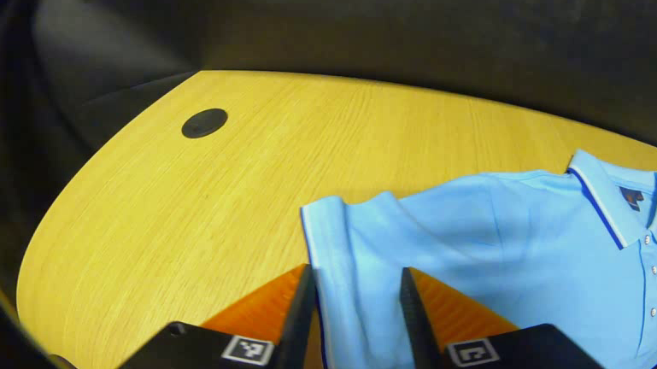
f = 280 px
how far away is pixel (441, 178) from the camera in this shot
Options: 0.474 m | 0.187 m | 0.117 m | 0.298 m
0.187 m
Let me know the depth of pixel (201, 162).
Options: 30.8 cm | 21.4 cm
21.4 cm
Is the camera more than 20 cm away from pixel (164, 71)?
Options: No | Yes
Yes
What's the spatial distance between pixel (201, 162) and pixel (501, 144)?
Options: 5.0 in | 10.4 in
10.4 in
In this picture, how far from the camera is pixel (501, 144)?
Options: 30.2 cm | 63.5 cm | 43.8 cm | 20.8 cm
20.8 cm
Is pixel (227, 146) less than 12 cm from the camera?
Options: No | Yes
No
